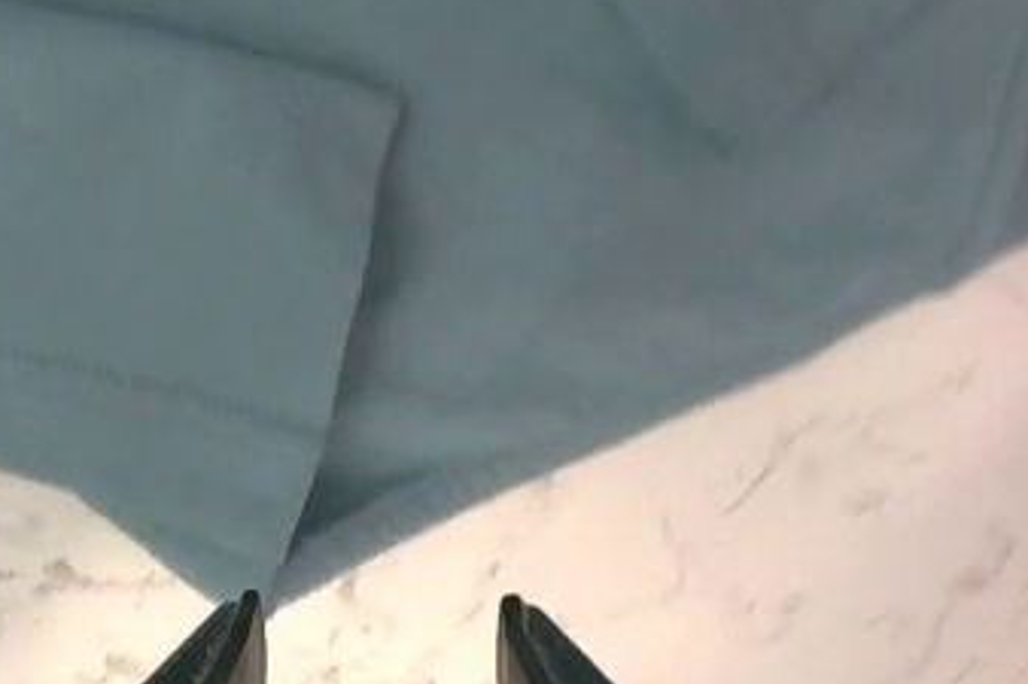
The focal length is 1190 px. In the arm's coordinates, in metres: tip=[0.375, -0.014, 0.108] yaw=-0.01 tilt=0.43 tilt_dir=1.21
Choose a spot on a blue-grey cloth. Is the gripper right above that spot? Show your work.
Blue-grey cloth: pixel (253, 141)
Going straight down, the gripper lands at: (309, 382)
Error right in the picture: about -0.007 m
Error up in the picture: about 0.043 m
Picture right, in the arm's axes = (cos(yaw), sin(yaw)) = (cos(-0.01), sin(-0.01)) = (1.000, -0.010)
Picture up, in the arm's axes = (-sin(yaw), cos(yaw)) = (0.010, 1.000)
Move = error right * picture right + error up * picture up = -0.007 * (1.000, -0.010) + 0.043 * (0.010, 1.000) = (-0.007, 0.043) m
New position = tip + move = (0.375, -0.014) + (-0.007, 0.043) = (0.368, 0.029) m
Length of the move = sqrt((-0.007)^2 + 0.043^2) = 0.044 m
Lined up (within 0.02 m)? 0.044 >= 0.02, so no
